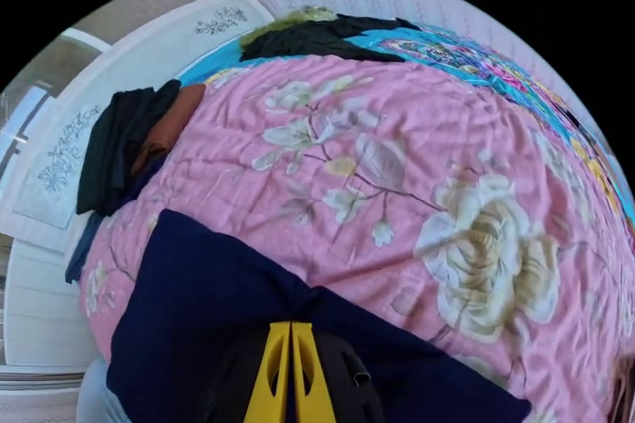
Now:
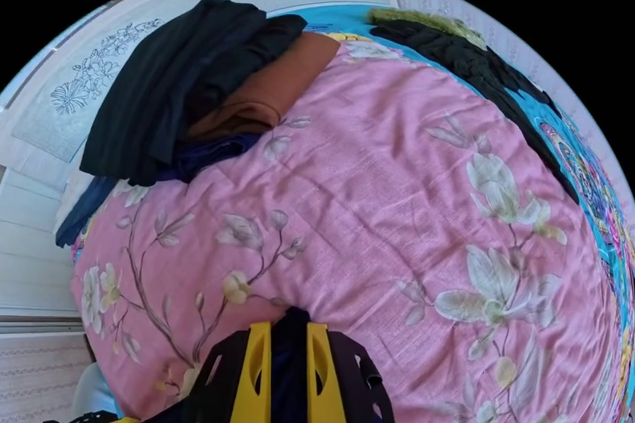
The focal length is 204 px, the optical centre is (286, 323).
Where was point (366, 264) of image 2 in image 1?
[207, 174]
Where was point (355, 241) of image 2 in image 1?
[202, 169]
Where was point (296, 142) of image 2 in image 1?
[179, 149]
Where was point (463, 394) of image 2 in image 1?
[289, 190]
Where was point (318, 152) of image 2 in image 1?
[187, 147]
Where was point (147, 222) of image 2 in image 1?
[118, 227]
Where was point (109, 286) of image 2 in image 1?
[100, 274]
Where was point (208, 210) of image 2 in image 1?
[145, 202]
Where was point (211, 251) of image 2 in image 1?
[145, 216]
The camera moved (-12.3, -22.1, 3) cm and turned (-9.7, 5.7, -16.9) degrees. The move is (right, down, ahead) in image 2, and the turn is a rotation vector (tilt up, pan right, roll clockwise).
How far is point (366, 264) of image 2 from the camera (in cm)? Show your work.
In image 1: (207, 174)
Lens distortion: too large to triangulate
Depth by eye ≈ 15.0 cm
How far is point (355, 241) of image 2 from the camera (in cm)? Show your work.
In image 1: (202, 169)
Lens distortion: too large to triangulate
Depth by eye ≈ 15.1 cm
